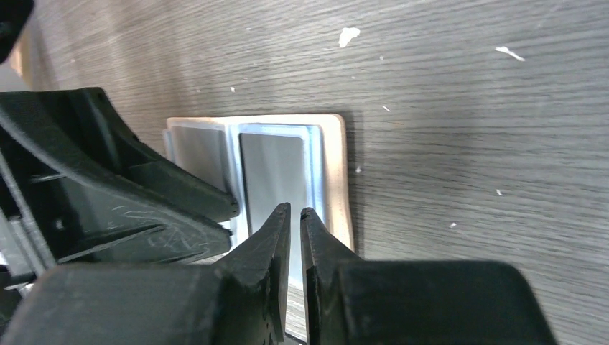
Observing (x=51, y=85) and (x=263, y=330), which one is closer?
(x=263, y=330)

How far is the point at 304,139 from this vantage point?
0.156m

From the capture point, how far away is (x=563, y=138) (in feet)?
0.345

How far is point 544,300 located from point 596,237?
3.2 centimetres

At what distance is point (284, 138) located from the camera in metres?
0.164

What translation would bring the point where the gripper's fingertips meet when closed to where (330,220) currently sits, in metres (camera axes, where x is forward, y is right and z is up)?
(0.011, 0.018, -0.004)

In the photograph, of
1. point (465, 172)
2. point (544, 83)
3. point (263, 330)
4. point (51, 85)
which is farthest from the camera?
point (51, 85)

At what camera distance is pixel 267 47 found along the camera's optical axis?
16.8 centimetres

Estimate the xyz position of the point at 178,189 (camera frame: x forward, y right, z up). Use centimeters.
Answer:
(19.6, -7.7, -0.8)

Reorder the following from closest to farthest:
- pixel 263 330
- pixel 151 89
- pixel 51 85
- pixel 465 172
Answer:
pixel 263 330 → pixel 465 172 → pixel 151 89 → pixel 51 85

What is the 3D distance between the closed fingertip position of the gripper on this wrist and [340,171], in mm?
30

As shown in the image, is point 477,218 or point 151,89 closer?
point 477,218

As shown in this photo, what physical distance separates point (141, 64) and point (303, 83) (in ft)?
0.516

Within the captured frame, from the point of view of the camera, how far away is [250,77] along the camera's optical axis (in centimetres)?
18.0

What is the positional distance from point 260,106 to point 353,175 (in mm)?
69

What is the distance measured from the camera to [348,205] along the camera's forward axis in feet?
0.537

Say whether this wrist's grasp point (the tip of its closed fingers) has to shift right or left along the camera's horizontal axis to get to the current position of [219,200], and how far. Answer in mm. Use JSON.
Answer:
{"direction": "left", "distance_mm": 49}

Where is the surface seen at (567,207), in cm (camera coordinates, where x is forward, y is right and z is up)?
(10.9, 9.5, -1.1)

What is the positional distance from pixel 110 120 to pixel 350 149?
0.145 m

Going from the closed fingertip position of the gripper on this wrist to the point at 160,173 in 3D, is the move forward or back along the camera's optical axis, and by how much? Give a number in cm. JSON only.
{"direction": "forward", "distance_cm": 4.3}

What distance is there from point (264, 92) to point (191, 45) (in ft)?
0.227

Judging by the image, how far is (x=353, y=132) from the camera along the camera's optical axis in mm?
151

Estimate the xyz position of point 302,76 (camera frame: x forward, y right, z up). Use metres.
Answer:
(0.160, 0.001, 0.051)

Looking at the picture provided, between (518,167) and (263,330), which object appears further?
(518,167)

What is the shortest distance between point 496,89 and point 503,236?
0.191ft

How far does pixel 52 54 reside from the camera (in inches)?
13.37

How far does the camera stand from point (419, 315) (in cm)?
3.1
